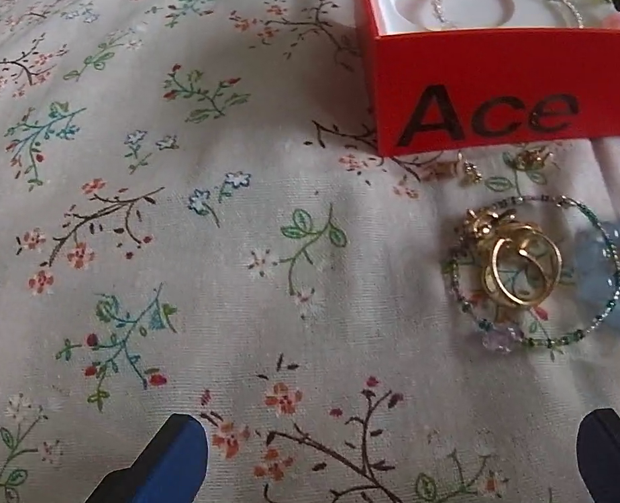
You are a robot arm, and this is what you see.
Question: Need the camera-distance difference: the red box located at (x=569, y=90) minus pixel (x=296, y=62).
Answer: -5.8 cm

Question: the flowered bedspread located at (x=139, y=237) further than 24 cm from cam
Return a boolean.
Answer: False

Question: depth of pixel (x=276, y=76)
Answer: 21.1 cm

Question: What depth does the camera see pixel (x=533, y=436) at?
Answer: 12.1 cm

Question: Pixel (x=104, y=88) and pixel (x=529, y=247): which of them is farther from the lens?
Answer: Pixel (x=104, y=88)

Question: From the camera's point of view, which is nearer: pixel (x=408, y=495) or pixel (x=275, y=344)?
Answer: Pixel (x=408, y=495)

